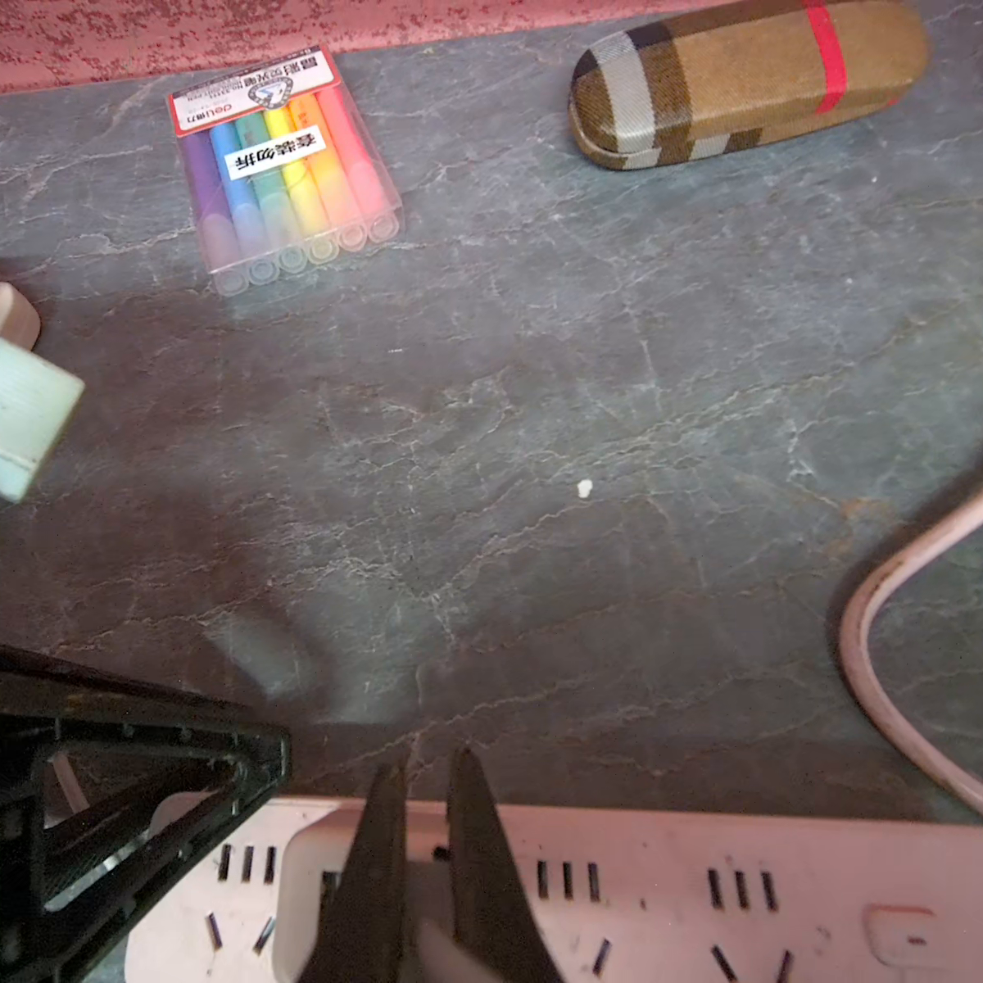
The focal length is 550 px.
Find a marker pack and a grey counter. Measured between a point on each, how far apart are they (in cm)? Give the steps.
Marker pack: at (286, 162), depth ≈ 27.6 cm
Grey counter: at (486, 427), depth ≈ 22.6 cm
Difference in the image plane ≈ 15.9 cm
Depth difference = 27.6 − 22.6 = 5.0 cm
Total distance = √(difference in the image plane² + depth difference²) = √(15.9² + 5.0²) = 16.7 cm
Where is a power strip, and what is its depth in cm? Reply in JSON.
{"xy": [785, 885], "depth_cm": 13.5}
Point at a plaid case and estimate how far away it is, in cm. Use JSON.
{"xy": [741, 77], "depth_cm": 24.7}
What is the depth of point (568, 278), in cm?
25.2
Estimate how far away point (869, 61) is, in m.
0.246
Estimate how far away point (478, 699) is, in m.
0.183
